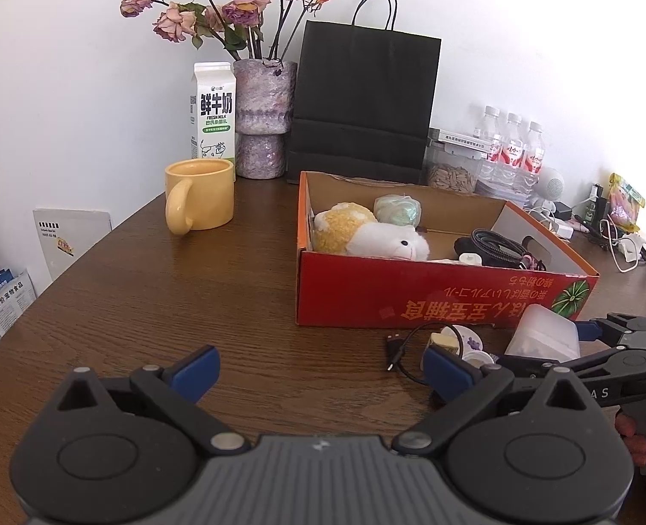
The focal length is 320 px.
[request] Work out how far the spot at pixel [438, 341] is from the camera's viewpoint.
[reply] Around 8.4in.
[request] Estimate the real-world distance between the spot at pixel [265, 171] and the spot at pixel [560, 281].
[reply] The distance is about 21.0in.
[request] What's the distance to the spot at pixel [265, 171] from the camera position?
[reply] Maybe 23.8in.
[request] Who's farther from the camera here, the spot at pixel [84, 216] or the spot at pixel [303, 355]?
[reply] Farther: the spot at pixel [84, 216]
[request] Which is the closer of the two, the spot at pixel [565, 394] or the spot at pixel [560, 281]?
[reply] The spot at pixel [565, 394], I think.
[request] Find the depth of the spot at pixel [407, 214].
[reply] The camera is 15.3in from the spot at pixel [407, 214].
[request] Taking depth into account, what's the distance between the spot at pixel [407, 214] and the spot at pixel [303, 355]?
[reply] 9.3in
